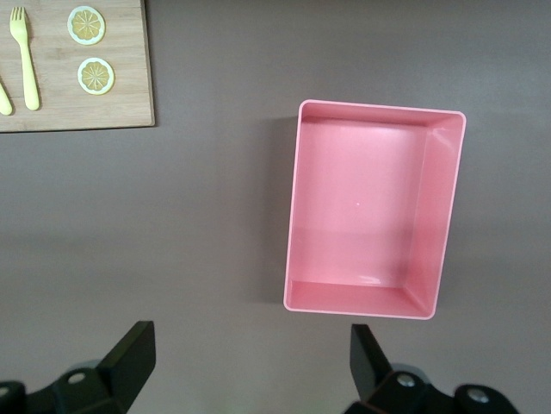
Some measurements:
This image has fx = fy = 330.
How wide should I open the fingers to get around the salmon-pink bin? In cm, please.

25.4 centimetres

how far the salmon-pink bin @ (442,216) from the wooden board @ (77,108)
In cm, please.

62.5 centimetres

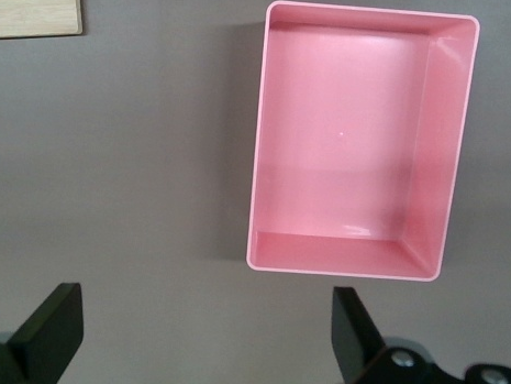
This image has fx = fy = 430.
How wide should I open the fingers to get around the bin? In cm, please.

25.4 centimetres

